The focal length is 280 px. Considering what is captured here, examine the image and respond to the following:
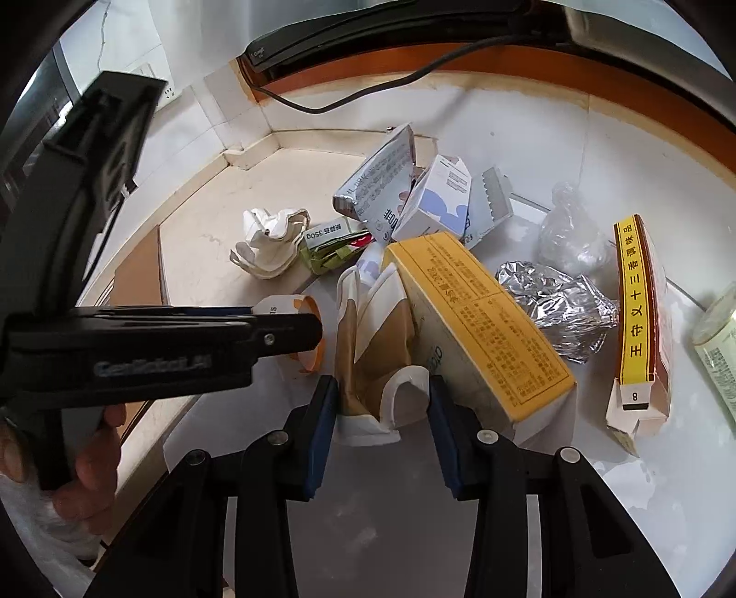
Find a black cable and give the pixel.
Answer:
(368, 91)

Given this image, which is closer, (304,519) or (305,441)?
(305,441)

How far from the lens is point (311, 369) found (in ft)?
0.556

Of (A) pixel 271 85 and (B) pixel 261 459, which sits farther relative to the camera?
(A) pixel 271 85

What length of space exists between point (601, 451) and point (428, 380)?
11.4 centimetres

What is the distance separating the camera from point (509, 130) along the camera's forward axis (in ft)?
0.590

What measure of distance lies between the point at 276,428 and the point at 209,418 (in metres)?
0.064

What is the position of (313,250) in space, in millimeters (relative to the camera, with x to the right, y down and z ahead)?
(-51, -51, 217)

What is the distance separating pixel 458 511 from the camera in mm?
117

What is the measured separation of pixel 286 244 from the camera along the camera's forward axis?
0.734 ft

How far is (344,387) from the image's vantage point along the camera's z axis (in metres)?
0.116

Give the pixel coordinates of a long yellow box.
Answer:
(479, 322)

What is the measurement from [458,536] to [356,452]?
0.074 m

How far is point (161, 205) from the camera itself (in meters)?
0.483

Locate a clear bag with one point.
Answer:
(571,235)

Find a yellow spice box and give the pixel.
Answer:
[640,318]

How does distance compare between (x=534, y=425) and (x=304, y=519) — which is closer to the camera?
(x=534, y=425)

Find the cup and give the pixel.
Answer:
(279, 304)

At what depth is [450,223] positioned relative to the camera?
160mm

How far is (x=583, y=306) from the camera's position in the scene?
0.119 metres

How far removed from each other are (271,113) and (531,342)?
21.29 inches

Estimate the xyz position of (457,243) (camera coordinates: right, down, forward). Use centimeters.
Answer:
(4.2, -3.9, 14.5)
